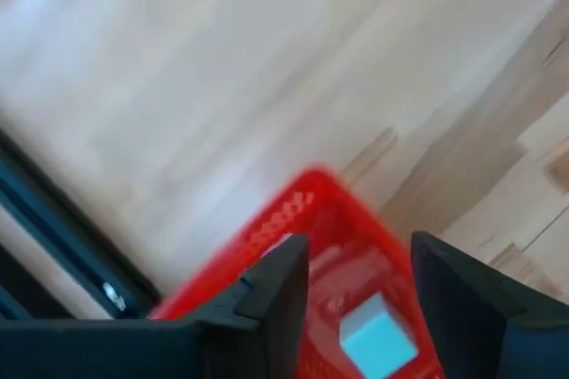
is the red bin at x=359, y=262 close enough for the fingertips if they can only reach 20 centimeters? Return a boolean. -> True
Assuming the camera doesn't move, which way should the block at x=378, y=346 be pushed sideways so it sits in the horizontal centre of the image? -> left
Moving the gripper 10 centimeters ahead, are its fingertips carried past the block at x=378, y=346? Return a boolean. -> True
Should the gripper move down or up in the image if it needs to back off from the block at x=378, y=346? -> up
